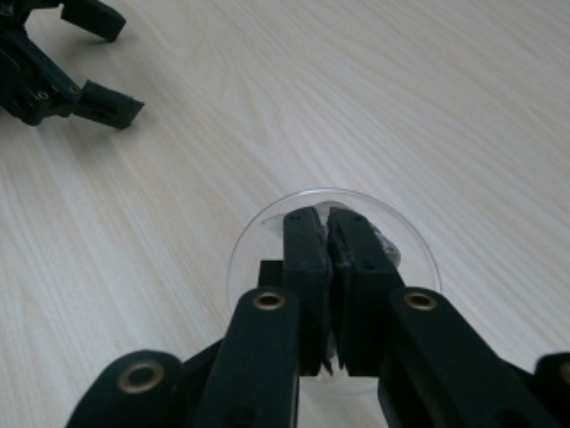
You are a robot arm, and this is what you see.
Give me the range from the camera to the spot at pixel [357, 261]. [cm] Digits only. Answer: 8.2
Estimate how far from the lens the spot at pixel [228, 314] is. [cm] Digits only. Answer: 21.3
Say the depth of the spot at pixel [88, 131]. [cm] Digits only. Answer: 27.3
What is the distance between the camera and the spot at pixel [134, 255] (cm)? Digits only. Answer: 22.8
